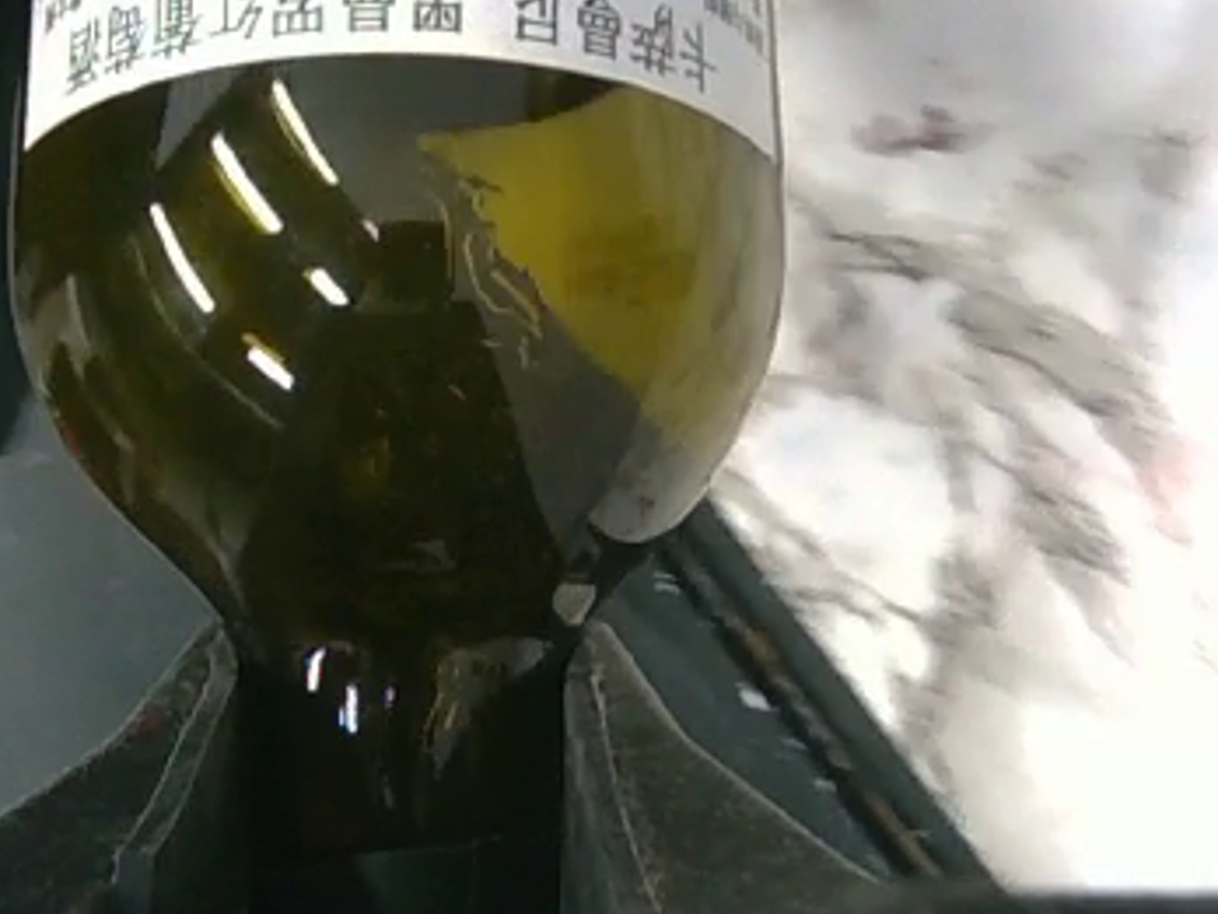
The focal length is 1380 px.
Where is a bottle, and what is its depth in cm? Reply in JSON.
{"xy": [397, 197], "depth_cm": 10.3}
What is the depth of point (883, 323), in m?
0.304
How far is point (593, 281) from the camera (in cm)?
10.8
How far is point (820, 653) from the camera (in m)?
0.329
